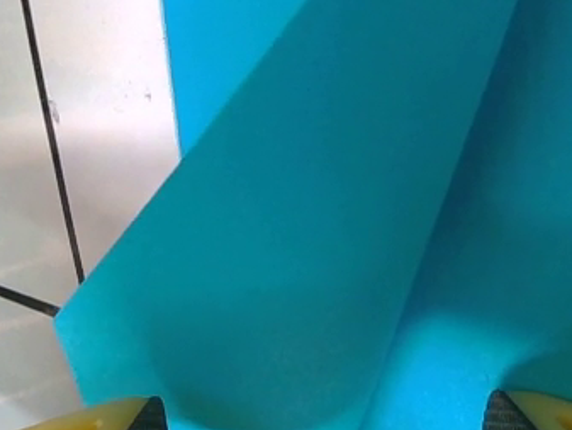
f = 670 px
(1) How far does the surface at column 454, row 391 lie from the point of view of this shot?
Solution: 0.098 metres.
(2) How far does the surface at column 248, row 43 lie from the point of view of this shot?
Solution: 0.108 metres.
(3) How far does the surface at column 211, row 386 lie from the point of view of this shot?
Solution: 0.107 metres.
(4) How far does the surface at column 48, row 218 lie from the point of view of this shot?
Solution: 0.180 metres.
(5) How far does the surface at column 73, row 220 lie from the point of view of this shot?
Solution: 0.170 metres.
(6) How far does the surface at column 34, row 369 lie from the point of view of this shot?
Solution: 0.215 metres.
